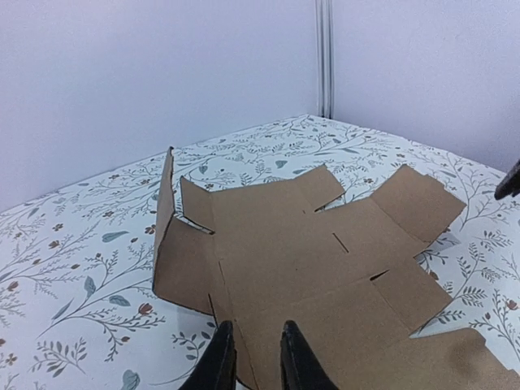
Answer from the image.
How much left-right adjustment before the fingers are lined up with the cardboard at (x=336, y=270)?
A) left by 64 millimetres
B) right by 64 millimetres
=> B
What is the current distance between the fingertips and the sheet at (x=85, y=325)?
A) 164 millimetres
B) 98 millimetres
=> A
If we only count the gripper's forward direction, how far is the cardboard from the fingertips?
A) 106 millimetres
B) 199 millimetres
=> A
